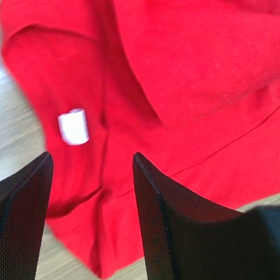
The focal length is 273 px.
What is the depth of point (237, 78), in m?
0.198
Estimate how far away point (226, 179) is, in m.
0.266
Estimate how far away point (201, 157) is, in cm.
25.3
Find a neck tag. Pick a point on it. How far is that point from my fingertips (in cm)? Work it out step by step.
Where the fingertips would meet: pixel (90, 158), depth ≈ 14.9 cm
Neck tag: pixel (73, 127), depth ≈ 20.6 cm
Ahead = object depth - fingertip depth = 20.6 - 14.9 = 5.7 cm
Right of the fingertips ≈ -1.5 cm
Down from the fingertips ≈ -1.6 cm
Straight-line distance = sqrt(ahead^2 + right^2 + down^2) = sqrt(5.7^2 + (-1.5)^2 + (-1.6)^2) = 6.1 cm
